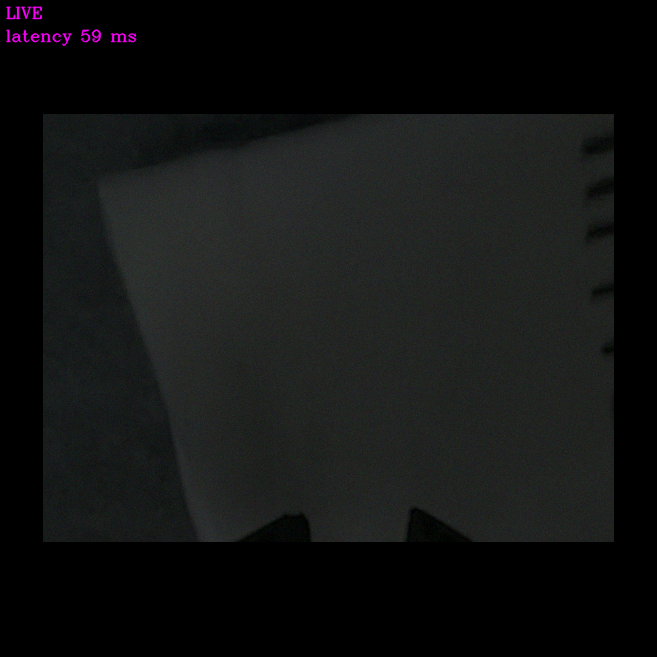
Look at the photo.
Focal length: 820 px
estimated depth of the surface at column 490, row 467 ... 12.4 cm
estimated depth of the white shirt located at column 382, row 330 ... 12.7 cm
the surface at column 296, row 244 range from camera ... 12.8 cm
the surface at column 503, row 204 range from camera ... 12.3 cm
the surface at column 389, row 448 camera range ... 12.6 cm
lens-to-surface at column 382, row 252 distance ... 12.7 cm
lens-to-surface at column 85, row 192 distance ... 13.0 cm
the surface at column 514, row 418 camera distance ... 12.4 cm
